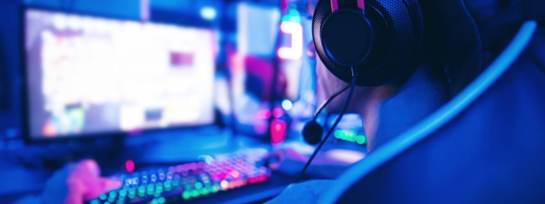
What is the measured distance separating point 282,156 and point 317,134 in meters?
0.28

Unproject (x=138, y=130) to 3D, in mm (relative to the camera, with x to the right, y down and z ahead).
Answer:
(-402, 85, 923)

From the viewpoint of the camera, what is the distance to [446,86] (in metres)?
0.44

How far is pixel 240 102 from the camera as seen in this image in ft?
4.61

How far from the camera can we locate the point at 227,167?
75cm

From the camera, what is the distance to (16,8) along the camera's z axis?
947mm

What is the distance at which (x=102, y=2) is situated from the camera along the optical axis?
107 centimetres

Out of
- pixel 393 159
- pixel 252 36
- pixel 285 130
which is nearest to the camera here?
pixel 393 159

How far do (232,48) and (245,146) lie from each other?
1.64 ft

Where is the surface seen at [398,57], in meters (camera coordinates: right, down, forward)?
(0.15, -0.05, 0.38)

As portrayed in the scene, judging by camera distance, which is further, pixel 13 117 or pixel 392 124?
pixel 13 117

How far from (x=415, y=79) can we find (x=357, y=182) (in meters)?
0.23

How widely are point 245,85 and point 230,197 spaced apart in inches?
34.4

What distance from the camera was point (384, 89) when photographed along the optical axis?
46 cm

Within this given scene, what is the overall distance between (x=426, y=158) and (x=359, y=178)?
0.06 meters

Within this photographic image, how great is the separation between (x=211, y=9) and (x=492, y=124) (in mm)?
1267

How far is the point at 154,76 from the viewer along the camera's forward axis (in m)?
0.94

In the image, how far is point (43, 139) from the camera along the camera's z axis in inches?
31.1

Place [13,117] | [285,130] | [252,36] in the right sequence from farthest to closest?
[252,36] → [285,130] → [13,117]

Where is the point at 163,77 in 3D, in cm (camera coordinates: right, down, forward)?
(-34, -8, 95)

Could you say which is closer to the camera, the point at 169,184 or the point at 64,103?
the point at 169,184

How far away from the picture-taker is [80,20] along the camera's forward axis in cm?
81

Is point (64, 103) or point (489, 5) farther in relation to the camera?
point (64, 103)
